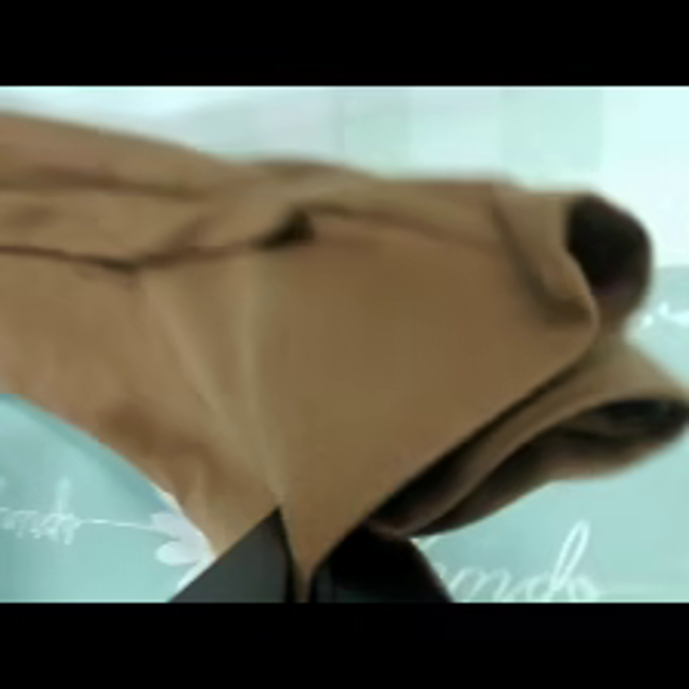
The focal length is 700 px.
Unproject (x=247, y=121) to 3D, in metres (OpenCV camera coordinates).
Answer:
(-0.027, -0.135, 0.363)

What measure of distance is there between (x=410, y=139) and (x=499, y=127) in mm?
40

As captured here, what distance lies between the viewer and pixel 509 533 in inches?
12.76

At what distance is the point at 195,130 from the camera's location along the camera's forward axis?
1.242 feet

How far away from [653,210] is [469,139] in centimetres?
8.2

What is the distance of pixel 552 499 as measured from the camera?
31.4cm

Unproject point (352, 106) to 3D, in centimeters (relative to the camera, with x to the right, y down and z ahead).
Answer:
(2.5, -13.1, 33.3)

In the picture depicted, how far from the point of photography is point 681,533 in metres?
0.29

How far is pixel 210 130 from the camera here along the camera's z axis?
37.4 cm

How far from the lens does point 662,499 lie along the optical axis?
11.45 inches

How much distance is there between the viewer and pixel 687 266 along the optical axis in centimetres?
27.4

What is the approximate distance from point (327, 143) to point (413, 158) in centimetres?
4.6

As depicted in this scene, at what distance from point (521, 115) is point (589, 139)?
3.0cm

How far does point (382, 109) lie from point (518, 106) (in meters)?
0.06

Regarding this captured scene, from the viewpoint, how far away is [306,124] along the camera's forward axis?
13.73 inches

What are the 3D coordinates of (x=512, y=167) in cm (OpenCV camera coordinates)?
(9.1, -9.2, 30.2)

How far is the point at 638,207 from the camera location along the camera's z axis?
280mm

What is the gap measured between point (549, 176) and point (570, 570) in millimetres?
171
